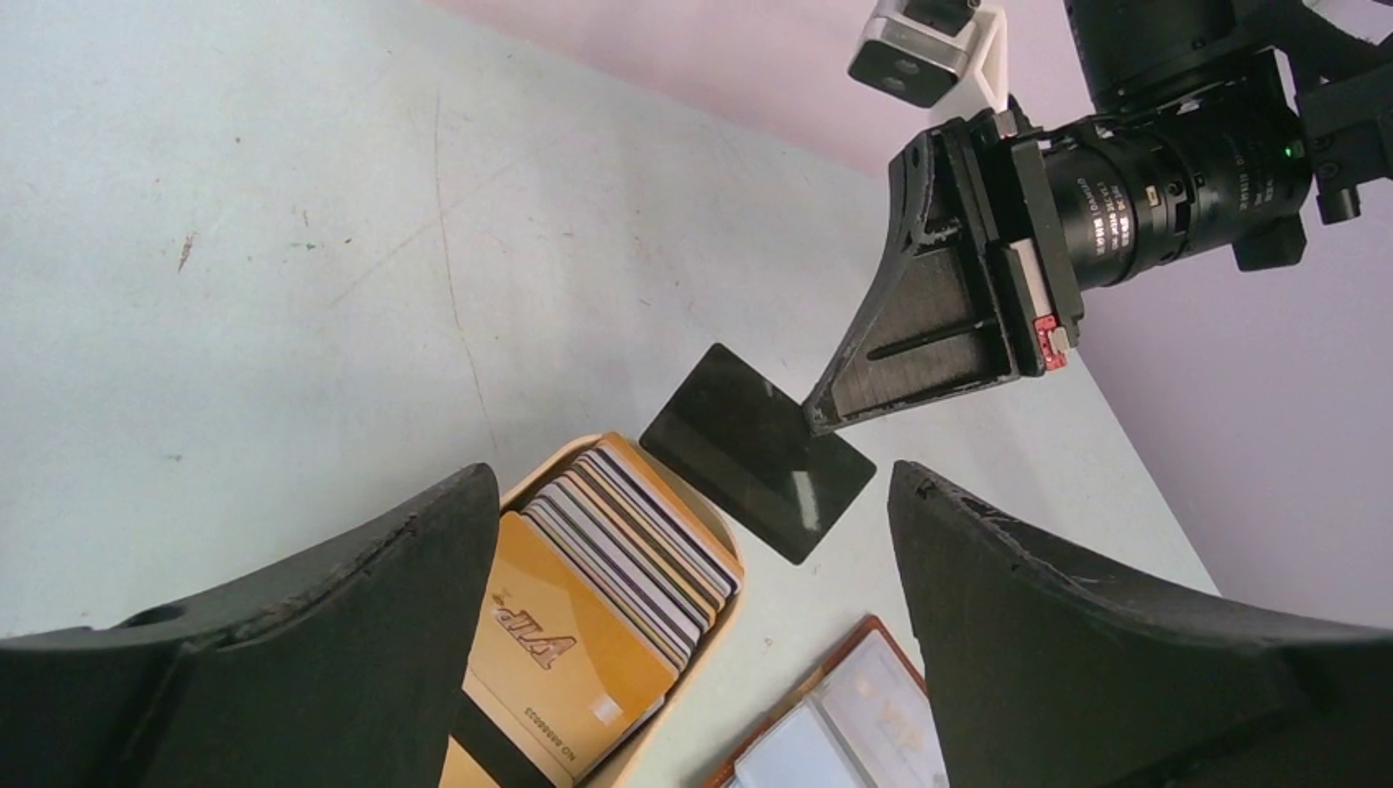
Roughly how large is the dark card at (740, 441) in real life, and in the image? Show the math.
Physical size ≈ 8.4 cm
Edges: (677, 392), (837, 517)
Size in pixels = √((837 − 677)² + (517 − 392)²) = 203 px
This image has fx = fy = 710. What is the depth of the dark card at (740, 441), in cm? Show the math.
Depth = focal length × physical size ÷ size in pixels = 710 × 8.4 ÷ 203 = 29.4 cm
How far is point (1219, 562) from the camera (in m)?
0.687
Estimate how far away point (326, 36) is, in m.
0.420
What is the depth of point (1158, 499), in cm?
67.5
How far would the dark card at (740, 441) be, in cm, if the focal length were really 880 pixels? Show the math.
Depth = focal length × physical size ÷ size in pixels = 880 × 8.4 ÷ 203 = 36.4 cm
